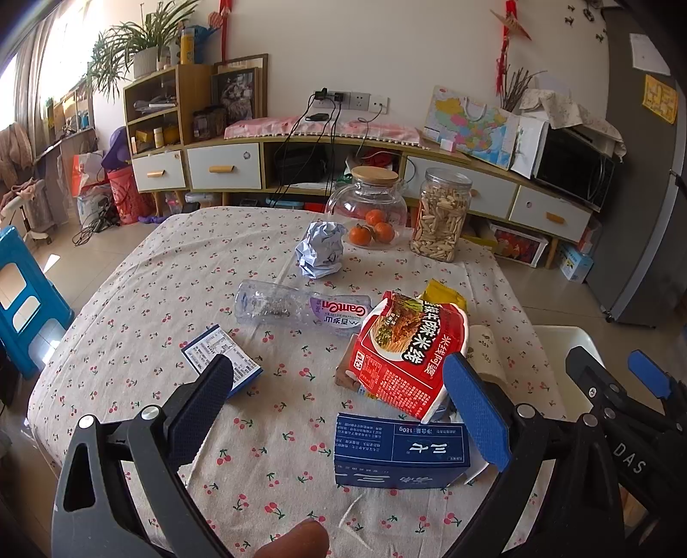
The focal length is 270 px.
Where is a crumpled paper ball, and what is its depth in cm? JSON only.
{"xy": [320, 249], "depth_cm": 37.3}
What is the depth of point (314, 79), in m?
0.936
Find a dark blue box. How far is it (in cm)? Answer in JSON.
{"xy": [399, 450], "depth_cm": 16.5}
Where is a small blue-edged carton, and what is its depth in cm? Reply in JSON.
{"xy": [212, 345], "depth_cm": 26.8}
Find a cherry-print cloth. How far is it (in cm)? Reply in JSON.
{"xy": [141, 309], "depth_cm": 32.2}
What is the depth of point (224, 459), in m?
0.189
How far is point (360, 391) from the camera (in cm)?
26.2
